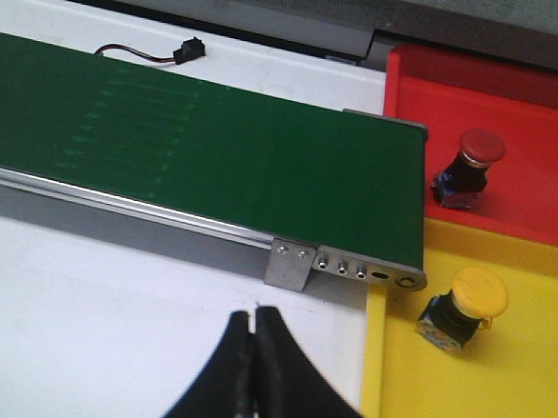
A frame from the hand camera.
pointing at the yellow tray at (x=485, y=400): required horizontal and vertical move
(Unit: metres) 0.171 m right / 0.180 m down.
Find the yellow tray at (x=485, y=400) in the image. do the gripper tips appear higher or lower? Higher.
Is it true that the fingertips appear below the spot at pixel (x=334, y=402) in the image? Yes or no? No.
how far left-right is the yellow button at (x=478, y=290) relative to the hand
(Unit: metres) 0.149 m right.
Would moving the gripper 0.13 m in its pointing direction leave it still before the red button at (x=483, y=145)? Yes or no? Yes.
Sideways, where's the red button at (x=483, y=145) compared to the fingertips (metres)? 0.192 m right.
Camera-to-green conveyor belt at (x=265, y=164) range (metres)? 0.381 m.
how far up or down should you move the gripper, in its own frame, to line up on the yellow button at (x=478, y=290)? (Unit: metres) 0.087 m down.
